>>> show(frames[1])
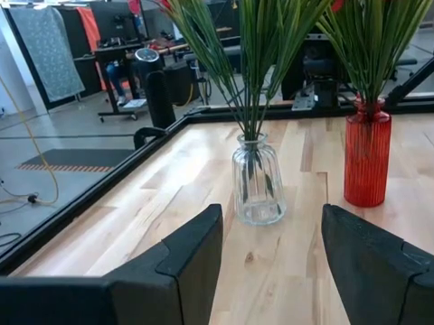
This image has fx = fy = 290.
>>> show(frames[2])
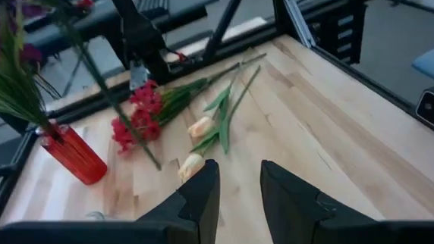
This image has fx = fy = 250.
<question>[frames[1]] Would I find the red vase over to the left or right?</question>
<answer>Right.</answer>
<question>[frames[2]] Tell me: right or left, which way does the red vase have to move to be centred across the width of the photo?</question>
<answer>Right.</answer>
